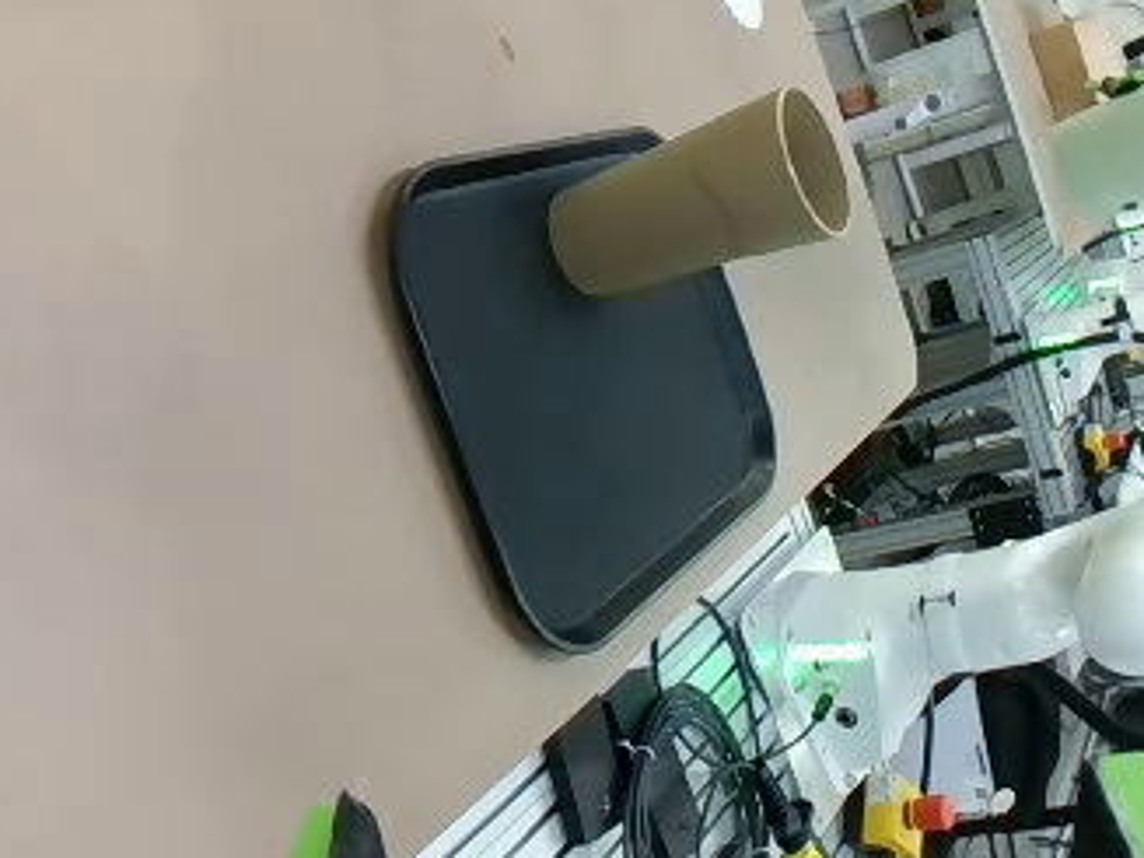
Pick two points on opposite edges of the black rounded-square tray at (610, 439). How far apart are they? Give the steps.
Physical size ~ 26.5 cm
Opposite edges: (507, 151), (666, 578)
Size in pixels = sqrt((666 - 507)**2 + (578 - 151)**2) = 456 px
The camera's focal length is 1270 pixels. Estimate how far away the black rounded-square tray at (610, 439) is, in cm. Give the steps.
Distance = focal length * physical size / size in pixels = 1270 * 26.5 / 456 = 73.8 cm
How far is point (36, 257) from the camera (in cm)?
42.9
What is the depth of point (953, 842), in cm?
135.8
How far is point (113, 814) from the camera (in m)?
0.408
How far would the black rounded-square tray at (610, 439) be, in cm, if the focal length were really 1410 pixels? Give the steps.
Distance = focal length * physical size / size in pixels = 1410 * 26.5 / 456 = 81.9 cm
